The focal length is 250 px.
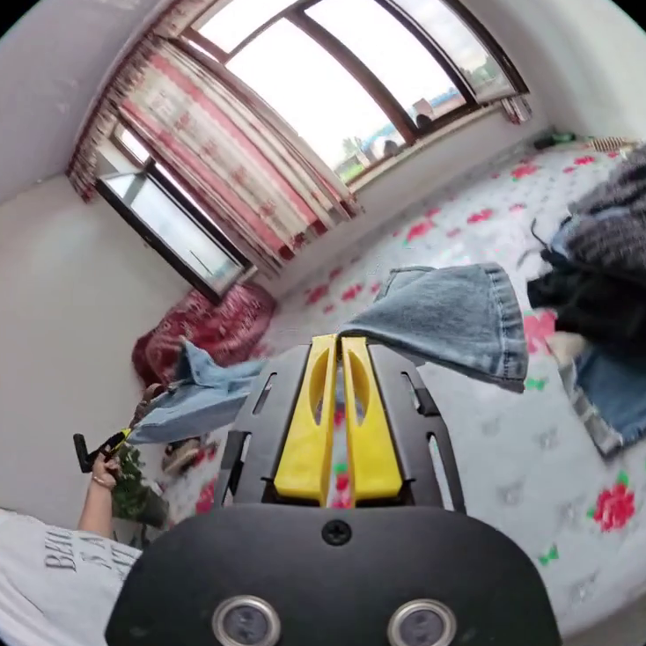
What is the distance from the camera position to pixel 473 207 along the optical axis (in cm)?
114.4

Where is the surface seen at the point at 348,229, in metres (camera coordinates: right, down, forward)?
(0.189, -0.698, 1.785)

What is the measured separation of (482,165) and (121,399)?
10.094 feet

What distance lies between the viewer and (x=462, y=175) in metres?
1.456

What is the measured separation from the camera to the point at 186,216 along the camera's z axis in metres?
1.912

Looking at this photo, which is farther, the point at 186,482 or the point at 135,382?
the point at 135,382

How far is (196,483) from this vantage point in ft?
3.396

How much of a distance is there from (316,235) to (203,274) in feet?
3.232

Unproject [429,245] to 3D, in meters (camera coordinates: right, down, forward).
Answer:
(0.534, -0.398, 1.172)

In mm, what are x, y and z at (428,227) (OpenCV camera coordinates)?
(607, -565, 1328)

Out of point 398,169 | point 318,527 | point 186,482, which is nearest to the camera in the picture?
point 318,527

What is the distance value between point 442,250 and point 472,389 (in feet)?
2.497

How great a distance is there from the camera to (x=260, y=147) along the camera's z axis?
1.437 m

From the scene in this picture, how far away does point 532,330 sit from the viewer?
50.0cm

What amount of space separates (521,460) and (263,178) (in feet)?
6.413

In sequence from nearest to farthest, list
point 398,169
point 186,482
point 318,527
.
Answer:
point 318,527, point 186,482, point 398,169

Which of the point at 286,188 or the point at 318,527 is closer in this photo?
the point at 318,527

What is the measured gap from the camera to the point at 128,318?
1.682 meters

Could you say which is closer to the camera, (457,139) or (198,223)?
(457,139)

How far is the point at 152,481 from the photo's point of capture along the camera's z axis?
126.4 centimetres

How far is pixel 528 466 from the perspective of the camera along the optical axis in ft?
1.041

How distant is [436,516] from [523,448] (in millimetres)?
514

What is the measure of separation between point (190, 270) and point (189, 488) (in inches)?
58.24
